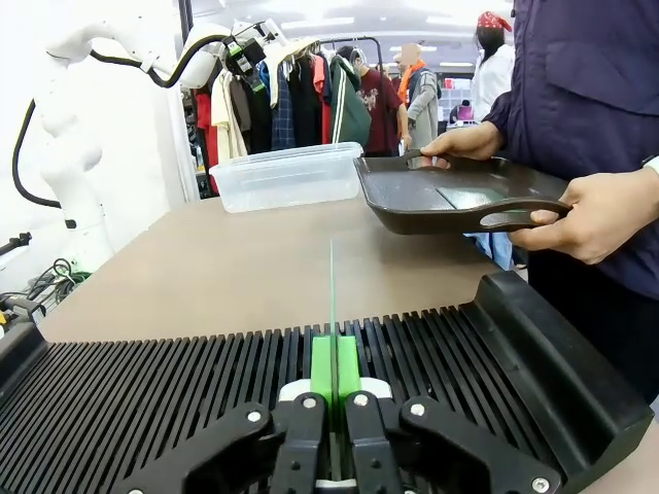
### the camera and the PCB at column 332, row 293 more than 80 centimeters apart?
no

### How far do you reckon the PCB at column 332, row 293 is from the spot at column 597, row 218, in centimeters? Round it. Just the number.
27

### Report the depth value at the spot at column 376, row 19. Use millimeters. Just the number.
4768

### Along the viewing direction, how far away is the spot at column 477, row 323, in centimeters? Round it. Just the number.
26

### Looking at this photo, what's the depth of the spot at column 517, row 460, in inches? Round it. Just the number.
3

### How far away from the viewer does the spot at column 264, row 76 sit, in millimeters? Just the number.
1817

